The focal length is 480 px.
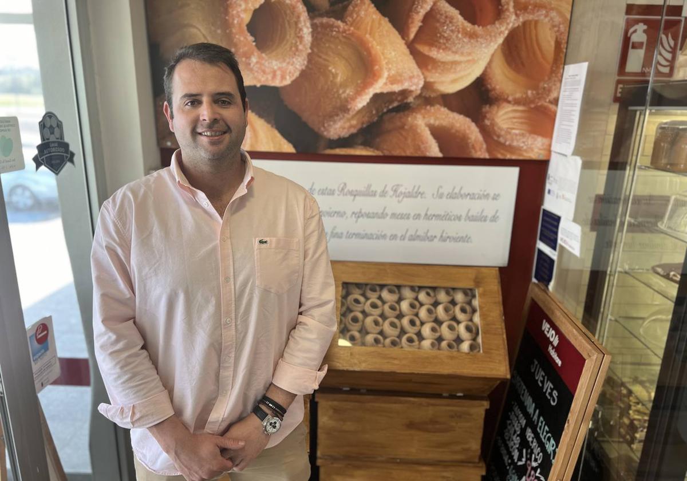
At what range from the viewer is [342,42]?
1917mm

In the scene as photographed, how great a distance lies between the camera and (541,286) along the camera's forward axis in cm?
191

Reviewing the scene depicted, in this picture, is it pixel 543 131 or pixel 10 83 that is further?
pixel 543 131

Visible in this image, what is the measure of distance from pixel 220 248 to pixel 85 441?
154 centimetres

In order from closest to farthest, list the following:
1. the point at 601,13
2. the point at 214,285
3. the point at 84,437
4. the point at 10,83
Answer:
1. the point at 214,285
2. the point at 10,83
3. the point at 601,13
4. the point at 84,437

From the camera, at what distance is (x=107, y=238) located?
119cm

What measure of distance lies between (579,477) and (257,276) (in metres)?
1.63

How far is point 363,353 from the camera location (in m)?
1.80

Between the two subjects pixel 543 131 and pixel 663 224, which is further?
pixel 543 131

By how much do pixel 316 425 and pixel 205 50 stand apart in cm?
155

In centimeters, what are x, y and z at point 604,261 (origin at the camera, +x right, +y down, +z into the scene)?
(98, 8, 179)

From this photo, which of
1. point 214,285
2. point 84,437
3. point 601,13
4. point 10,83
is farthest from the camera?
point 84,437

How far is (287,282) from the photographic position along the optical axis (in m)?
1.29

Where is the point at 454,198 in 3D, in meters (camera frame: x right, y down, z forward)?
(0.48, -0.18, 2.07)

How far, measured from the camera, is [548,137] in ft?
6.58

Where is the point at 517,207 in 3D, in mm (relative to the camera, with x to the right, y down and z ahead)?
(774, -146, 2117)

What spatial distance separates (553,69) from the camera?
76.4 inches

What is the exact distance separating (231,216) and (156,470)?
0.74m

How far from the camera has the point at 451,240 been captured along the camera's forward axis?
2113mm

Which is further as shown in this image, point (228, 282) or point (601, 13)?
point (601, 13)

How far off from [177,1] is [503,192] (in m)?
1.55

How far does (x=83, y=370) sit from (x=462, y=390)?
5.24ft

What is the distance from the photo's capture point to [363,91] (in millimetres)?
1960
